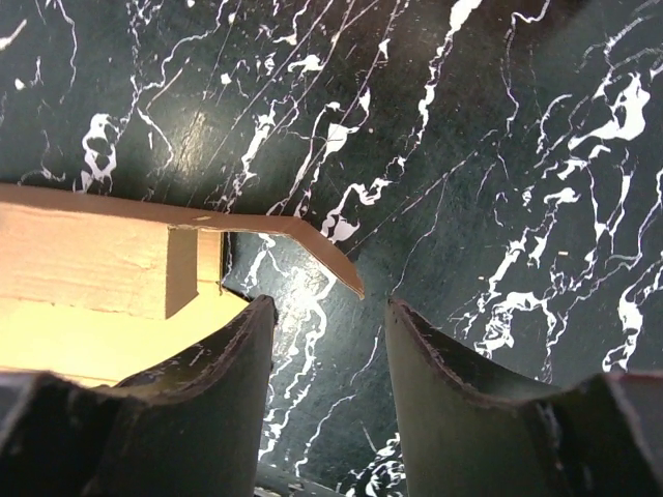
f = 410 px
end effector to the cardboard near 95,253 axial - 0.045 m
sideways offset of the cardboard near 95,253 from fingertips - left: 0.115 m
